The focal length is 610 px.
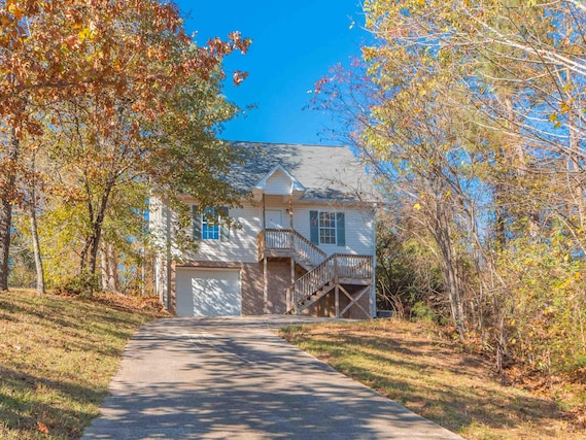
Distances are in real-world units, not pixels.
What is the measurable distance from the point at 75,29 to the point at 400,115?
24.5ft

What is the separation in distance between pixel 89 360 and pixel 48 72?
16.5 ft

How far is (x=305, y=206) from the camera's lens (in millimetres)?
25835

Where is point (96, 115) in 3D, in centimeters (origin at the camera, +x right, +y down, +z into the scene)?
(-334, -177, 1035)

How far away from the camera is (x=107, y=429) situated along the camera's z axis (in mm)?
6825

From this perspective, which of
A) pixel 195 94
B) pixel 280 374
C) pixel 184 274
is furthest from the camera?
pixel 184 274

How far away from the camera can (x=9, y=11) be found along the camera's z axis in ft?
23.4

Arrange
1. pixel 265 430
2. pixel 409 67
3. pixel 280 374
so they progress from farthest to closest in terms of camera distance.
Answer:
pixel 409 67 → pixel 280 374 → pixel 265 430

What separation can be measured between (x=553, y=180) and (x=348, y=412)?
202 inches

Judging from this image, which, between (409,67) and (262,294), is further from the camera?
(262,294)

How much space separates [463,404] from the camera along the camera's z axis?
962 cm

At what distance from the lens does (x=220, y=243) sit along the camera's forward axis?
25141mm

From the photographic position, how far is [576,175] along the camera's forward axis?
9.19 metres

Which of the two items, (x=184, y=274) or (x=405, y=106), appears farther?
(x=184, y=274)

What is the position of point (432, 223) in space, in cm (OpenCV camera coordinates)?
(320, 7, 1410)

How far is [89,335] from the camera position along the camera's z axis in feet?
43.2

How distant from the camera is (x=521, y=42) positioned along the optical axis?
914cm

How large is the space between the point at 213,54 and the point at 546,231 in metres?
7.05

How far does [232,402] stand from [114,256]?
21.7 meters

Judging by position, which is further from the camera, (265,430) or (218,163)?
(218,163)

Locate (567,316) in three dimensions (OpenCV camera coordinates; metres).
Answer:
(4.55, 1.60, 10.15)

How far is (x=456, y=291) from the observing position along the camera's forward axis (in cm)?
1414

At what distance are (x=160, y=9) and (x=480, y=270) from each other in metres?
8.44
